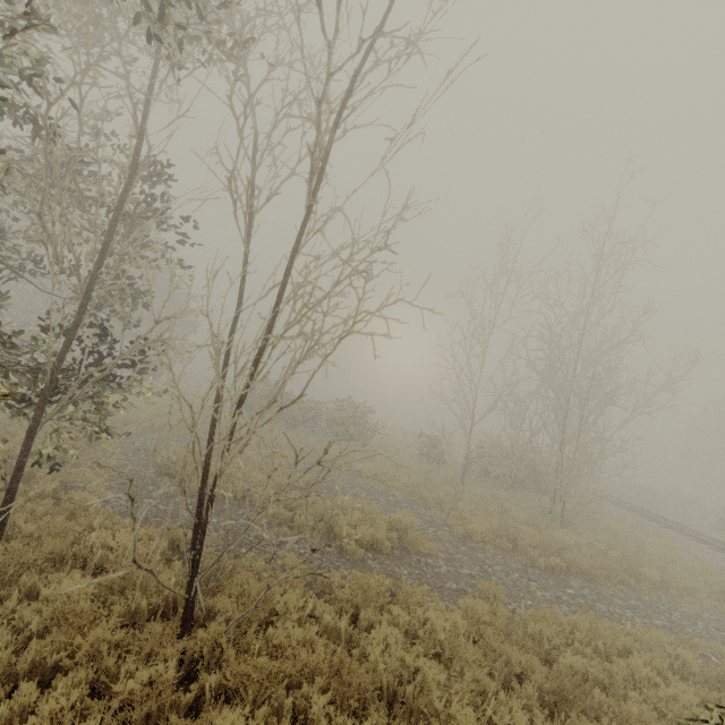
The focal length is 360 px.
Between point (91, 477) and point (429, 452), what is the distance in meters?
20.3

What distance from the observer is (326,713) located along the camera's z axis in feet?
14.2

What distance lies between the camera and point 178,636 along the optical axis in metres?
4.85

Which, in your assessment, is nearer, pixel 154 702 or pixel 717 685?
pixel 154 702

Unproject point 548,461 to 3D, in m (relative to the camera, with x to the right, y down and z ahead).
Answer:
(11.25, 5.98, 21.88)

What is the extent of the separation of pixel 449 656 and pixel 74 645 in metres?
5.07

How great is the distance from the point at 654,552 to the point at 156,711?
1807 cm

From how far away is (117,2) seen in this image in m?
4.64

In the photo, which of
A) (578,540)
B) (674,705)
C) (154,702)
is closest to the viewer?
(154,702)

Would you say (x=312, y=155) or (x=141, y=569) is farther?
(x=312, y=155)

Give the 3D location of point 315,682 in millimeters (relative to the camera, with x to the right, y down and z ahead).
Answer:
(-615, 4186, 4742)

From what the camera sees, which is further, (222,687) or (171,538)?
(171,538)

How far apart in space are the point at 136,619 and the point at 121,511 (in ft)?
13.6

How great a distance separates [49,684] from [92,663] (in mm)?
690

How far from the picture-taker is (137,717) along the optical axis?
3.84m

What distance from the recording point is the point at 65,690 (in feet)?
12.3

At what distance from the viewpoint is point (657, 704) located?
18.4ft

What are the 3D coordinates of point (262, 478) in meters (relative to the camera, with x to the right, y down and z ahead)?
(-3.42, 3.97, 12.38)

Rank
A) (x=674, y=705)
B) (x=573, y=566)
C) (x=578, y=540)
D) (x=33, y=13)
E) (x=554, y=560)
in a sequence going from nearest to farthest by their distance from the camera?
1. (x=33, y=13)
2. (x=674, y=705)
3. (x=554, y=560)
4. (x=573, y=566)
5. (x=578, y=540)

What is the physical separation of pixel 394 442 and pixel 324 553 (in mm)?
23282

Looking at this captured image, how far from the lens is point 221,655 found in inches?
184

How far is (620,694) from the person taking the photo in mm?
5922

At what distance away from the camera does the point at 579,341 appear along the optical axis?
18625mm
